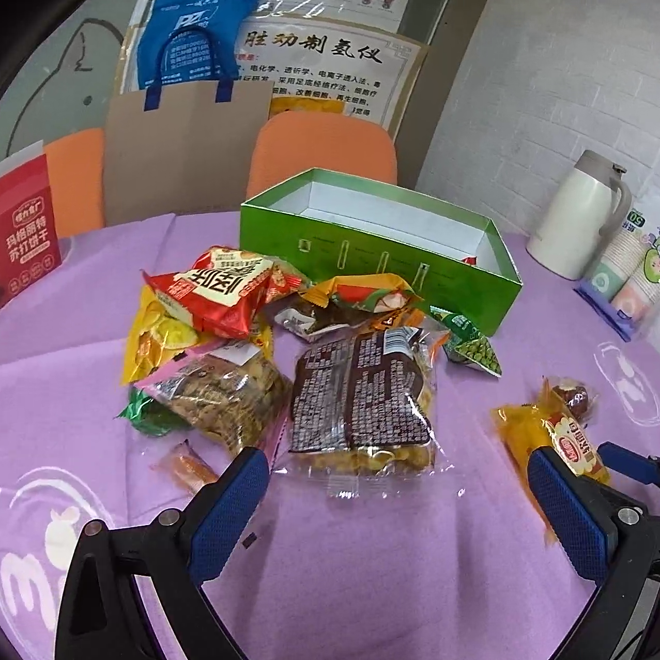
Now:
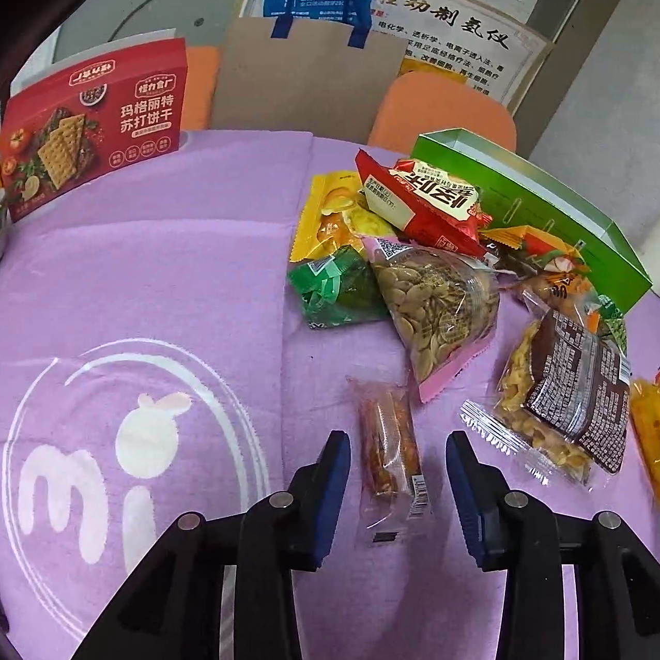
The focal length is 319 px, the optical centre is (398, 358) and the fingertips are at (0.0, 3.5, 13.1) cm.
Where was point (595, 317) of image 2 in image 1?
[441, 345]
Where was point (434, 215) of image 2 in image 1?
[206, 311]
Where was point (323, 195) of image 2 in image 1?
[145, 309]
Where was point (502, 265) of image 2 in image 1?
[327, 323]
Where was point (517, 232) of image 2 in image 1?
[325, 287]
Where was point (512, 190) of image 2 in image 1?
[338, 234]
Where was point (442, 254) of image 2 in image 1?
[212, 364]
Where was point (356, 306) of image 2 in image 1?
[167, 421]
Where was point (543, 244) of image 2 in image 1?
[361, 289]
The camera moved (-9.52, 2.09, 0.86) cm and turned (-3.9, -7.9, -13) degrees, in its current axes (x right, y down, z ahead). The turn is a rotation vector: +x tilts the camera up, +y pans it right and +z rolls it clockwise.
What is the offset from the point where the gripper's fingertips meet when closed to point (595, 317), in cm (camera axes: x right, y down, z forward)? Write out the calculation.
Same point in image 1: (441, 345)
Lens distortion: too large to triangulate
Depth by eye ~ 21.2 cm
Right of the camera ~ 15.2 cm
Down from the camera ~ -3.2 cm
From the fingertips = (right, down, depth) - fingertips = (15.2, -3.2, 21.2) - (0.0, 3.5, 13.1) = (15.2, -6.7, 8.1) cm
Would the fingertips close on that exact spot? no
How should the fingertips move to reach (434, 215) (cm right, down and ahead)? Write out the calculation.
Same point in image 1: (206, 311)
Lens distortion: too large to triangulate
Depth by eye ~ 15.3 cm
Right of the camera ~ 1.8 cm
Down from the camera ~ -7.4 cm
From the fingertips = (right, down, depth) - fingertips = (1.8, -7.4, 15.3) - (0.0, 3.5, 13.1) = (1.8, -10.9, 2.2) cm
Would the fingertips close on that exact spot? no
